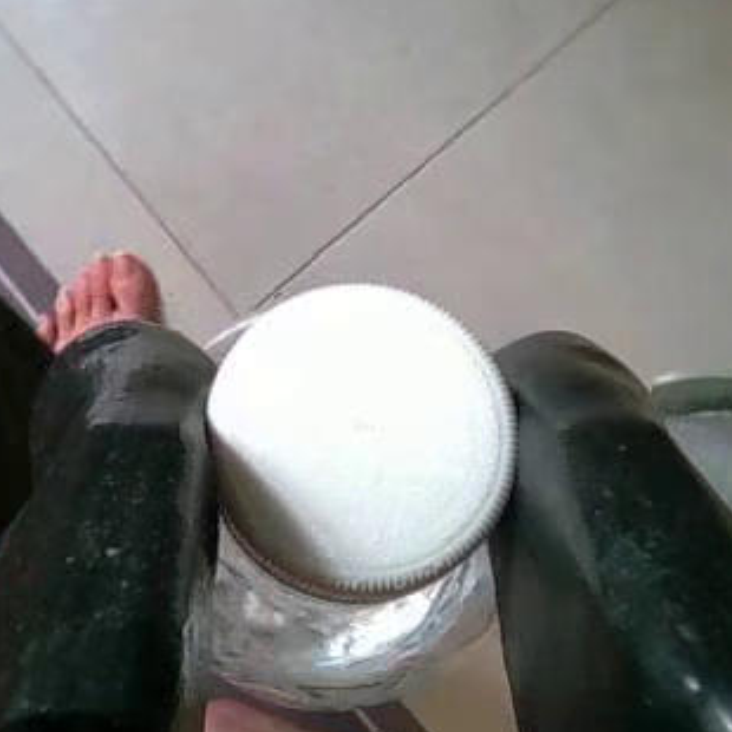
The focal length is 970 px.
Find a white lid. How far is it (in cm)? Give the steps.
Position in the image: (360, 414)
Opposite edges: (336, 285), (393, 594)
Size in the image = sqrt((393 - 336)^2 + (594 - 285)^2) = 314 px
Real size ≈ 2.8 cm
Depth = focal length * real size / size in the image = 970 * 2.8 / 314 = 8.6 cm
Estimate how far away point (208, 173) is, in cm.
67.5
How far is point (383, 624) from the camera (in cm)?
10.2
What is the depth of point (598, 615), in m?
0.063
